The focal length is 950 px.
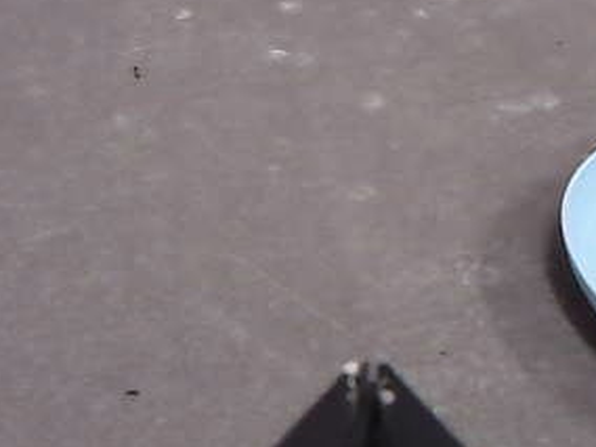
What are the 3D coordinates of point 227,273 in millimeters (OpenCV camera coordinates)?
(-26, 19, 359)

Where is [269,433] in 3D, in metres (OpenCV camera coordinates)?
(-0.008, 0.063, 0.291)

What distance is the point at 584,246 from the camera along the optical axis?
34.6 cm

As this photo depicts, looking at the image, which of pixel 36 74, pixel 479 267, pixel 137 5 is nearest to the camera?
pixel 479 267

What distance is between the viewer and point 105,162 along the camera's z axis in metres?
0.432

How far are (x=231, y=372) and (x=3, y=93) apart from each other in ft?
0.814

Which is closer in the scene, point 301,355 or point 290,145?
point 301,355

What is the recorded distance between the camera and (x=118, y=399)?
1.003 feet

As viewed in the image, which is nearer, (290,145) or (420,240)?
(420,240)

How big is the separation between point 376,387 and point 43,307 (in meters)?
0.246

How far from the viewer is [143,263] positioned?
367 mm

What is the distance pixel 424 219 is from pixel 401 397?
0.272 metres

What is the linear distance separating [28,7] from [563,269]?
390 mm

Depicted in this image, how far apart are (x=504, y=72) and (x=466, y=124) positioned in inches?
2.56

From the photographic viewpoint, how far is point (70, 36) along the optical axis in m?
0.558

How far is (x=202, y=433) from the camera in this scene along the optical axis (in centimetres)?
29.2

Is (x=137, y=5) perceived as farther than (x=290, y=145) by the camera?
Yes

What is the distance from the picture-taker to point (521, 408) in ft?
0.967

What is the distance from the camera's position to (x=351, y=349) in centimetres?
32.1

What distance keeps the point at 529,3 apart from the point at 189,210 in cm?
30.1

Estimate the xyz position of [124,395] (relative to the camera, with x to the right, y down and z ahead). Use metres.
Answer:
(-0.054, 0.054, 0.307)

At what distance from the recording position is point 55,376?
1.037 feet

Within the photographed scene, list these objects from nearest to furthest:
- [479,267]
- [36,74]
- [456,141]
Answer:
[479,267], [456,141], [36,74]
